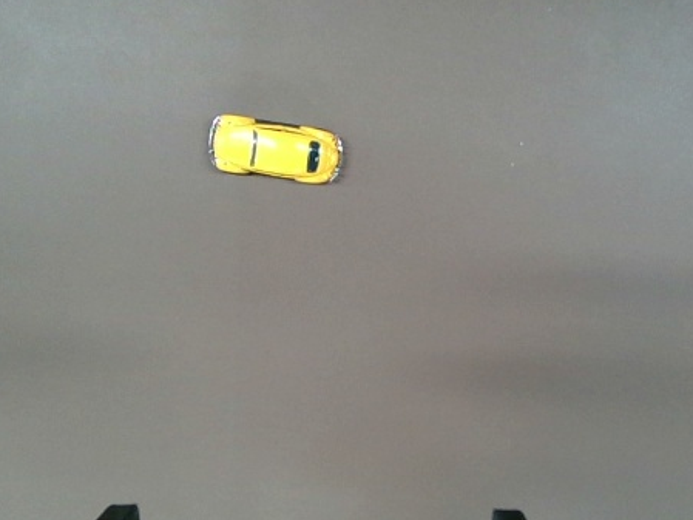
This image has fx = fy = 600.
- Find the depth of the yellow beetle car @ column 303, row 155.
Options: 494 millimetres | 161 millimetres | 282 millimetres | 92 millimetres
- 494 millimetres
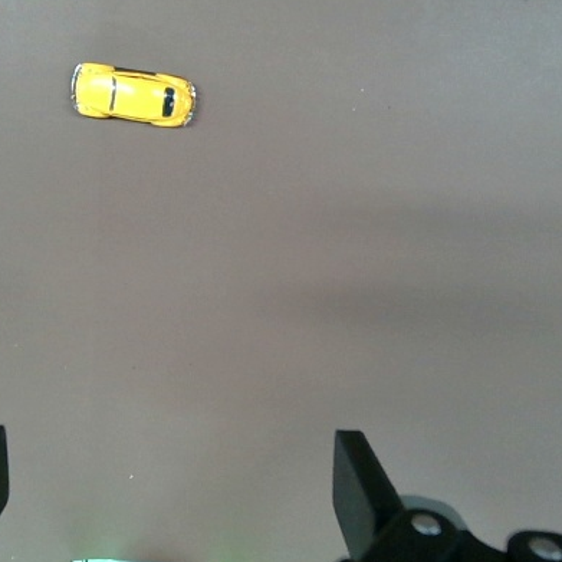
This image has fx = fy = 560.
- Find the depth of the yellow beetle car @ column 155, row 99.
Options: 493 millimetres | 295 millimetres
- 493 millimetres
